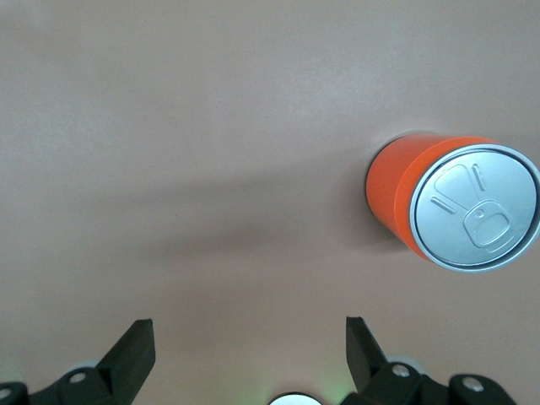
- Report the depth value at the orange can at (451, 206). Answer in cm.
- about 39.8 centimeters
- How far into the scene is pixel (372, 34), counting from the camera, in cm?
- about 54.5 centimeters
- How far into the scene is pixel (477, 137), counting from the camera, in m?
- about 0.403 meters
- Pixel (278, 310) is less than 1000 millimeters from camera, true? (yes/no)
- yes
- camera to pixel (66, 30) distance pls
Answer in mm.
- about 568 millimeters
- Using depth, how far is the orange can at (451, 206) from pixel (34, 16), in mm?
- about 735 millimeters
